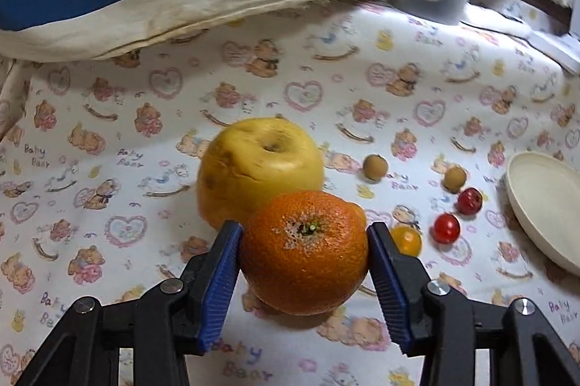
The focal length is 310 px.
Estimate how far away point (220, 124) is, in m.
0.294
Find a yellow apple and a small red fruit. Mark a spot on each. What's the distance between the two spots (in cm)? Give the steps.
Yellow apple: at (259, 159), depth ≈ 18.1 cm
Small red fruit: at (446, 226), depth ≈ 22.5 cm
Difference across the image ≈ 15.4 cm
Depth difference = 22.5 - 18.1 = 4.4 cm
Total distance = sqrt(difference across the image^2 + depth difference^2) = sqrt(15.4^2 + 4.4^2) = 16.0 cm
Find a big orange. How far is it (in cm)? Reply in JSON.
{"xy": [304, 246], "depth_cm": 9.8}
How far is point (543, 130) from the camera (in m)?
0.316
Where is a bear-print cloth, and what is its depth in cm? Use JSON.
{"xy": [73, 201], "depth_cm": 22.6}
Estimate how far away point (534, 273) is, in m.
0.202
